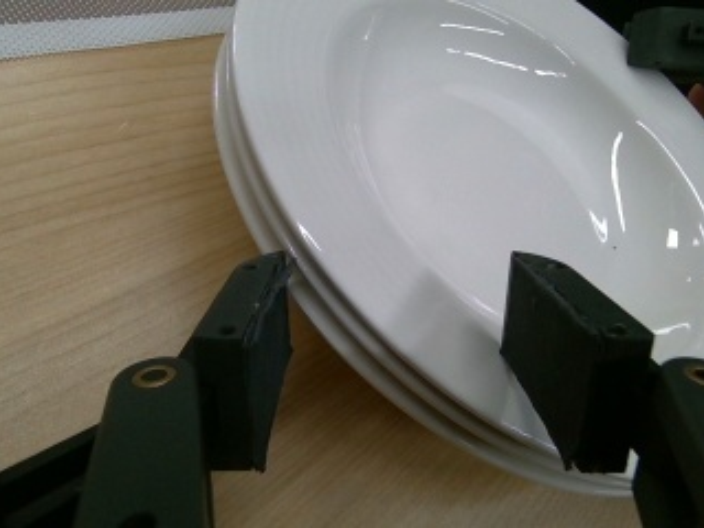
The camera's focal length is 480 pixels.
How much greater is the camera distance to point (434, 507) than to point (555, 478) in inches? Answer: 1.4 inches
What's the distance from my viewpoint to point (496, 476) in inches? Answer: 5.8 inches
Please compute the straight-line distance between point (674, 51) and point (555, 478). (in inches) Answer: 7.6 inches
please estimate depth for point (49, 335)
(in inches) Answer: 4.6 inches
What's the z-distance of point (674, 51) from the camera in inches? Answer: 7.9 inches
what depth is point (322, 388) at
(in inches) Answer: 5.5 inches
Straight-line distance, point (49, 335) to point (322, 388) in inches? Answer: 2.8 inches
